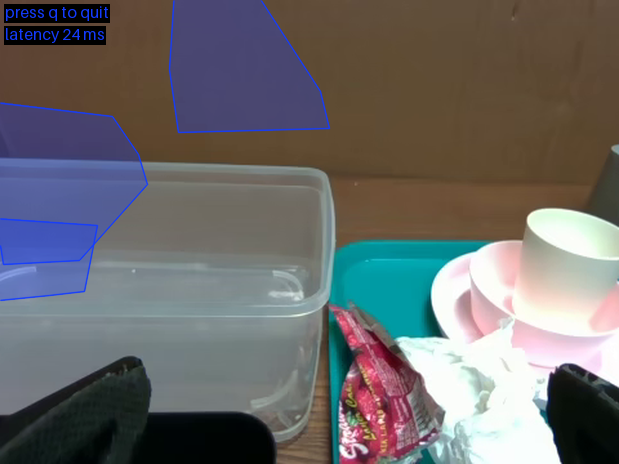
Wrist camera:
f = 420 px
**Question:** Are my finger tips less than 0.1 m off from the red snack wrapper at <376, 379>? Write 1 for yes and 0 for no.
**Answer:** 0

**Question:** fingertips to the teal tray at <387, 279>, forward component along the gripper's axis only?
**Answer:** Close to 0.271 m.

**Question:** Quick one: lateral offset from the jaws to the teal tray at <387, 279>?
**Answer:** Looks like 0.035 m to the right.

